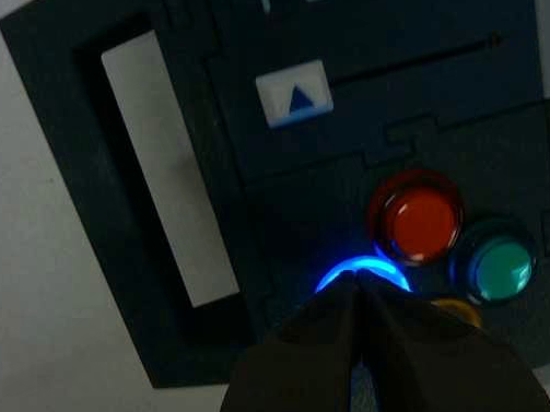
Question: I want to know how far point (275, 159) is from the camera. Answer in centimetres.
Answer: ~14.3 cm.

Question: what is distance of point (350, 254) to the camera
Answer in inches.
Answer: ~6.0 in.

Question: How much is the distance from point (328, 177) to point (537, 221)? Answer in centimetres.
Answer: ~7.6 cm.

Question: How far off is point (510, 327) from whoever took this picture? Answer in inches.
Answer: ~6.5 in.

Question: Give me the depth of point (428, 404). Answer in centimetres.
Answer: ~7.0 cm.

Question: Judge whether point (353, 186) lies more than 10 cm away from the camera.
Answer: Yes.

